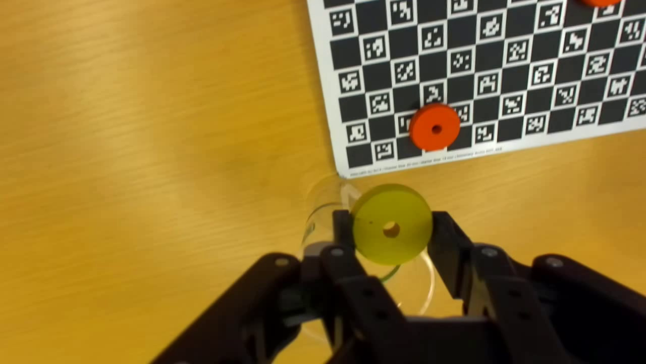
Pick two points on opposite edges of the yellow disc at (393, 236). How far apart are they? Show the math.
Physical size: about 3.8 cm
Endpoints: (388, 183), (396, 266)
Size in pixels = sqrt((396 - 388)^2 + (266 - 183)^2) = 83 px
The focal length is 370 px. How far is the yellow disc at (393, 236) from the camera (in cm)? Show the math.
Distance = focal length * physical size / size in pixels = 370 * 3.8 / 83 = 16.9 cm
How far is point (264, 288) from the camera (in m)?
0.10
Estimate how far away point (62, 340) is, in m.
0.38
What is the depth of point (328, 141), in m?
0.29
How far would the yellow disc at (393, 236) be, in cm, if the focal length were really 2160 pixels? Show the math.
Distance = focal length * physical size / size in pixels = 2160 * 3.8 / 83 = 98.9 cm
